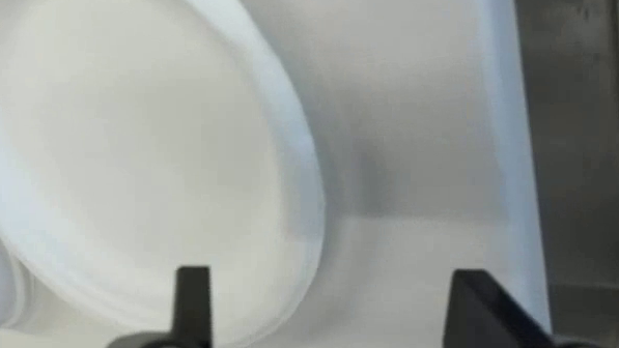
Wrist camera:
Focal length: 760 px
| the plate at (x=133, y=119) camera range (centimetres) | 23 |
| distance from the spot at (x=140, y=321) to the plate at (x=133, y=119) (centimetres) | 8 |
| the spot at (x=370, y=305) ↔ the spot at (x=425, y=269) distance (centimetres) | 2 |
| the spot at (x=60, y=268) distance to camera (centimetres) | 27 |
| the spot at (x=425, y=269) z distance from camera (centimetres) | 22 |
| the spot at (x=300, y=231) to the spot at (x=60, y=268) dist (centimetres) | 11 |
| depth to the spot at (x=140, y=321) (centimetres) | 27 |
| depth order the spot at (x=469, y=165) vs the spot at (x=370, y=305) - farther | spot at (x=370, y=305) |
